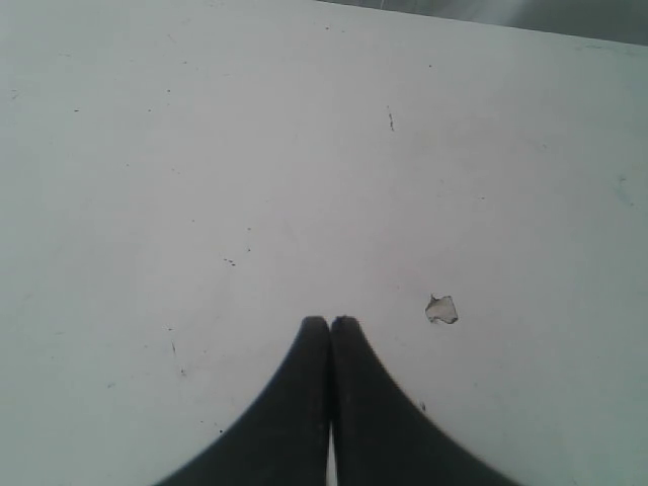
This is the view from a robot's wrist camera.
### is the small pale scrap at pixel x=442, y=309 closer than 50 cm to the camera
Yes

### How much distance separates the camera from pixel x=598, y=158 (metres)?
Approximately 0.440 m

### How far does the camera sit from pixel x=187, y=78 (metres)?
Approximately 0.446 m

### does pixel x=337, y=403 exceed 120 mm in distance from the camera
No

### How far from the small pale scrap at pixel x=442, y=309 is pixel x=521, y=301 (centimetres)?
Approximately 5.6 cm

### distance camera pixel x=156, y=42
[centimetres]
Approximately 48.1 cm

